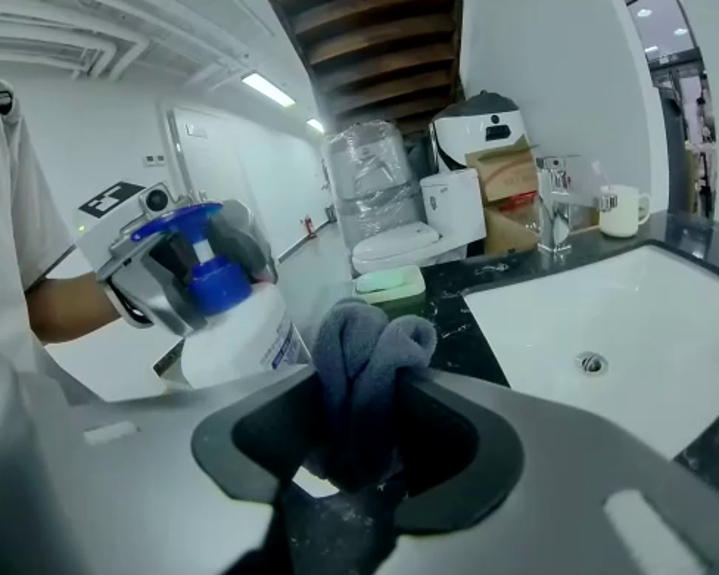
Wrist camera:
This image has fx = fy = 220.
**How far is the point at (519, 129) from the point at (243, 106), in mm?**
About 3311 millimetres.

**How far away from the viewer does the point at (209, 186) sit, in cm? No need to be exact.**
About 180 centimetres.

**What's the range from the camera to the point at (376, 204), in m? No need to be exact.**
About 1.28 metres.

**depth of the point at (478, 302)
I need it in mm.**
About 295 millimetres.

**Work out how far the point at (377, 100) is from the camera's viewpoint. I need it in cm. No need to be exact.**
About 158 centimetres.

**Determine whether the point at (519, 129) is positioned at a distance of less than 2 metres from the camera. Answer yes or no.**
Yes.

